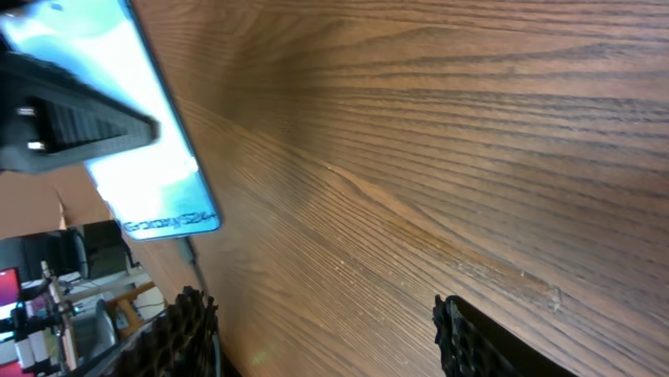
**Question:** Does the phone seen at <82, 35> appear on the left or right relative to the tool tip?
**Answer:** Left.

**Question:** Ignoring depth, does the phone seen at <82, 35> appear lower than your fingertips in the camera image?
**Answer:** No.

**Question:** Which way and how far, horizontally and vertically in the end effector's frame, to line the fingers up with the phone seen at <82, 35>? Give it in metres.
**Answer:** Left by 0.134 m; up by 0.070 m.

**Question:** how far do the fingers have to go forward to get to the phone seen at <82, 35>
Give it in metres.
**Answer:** ~0.124 m.

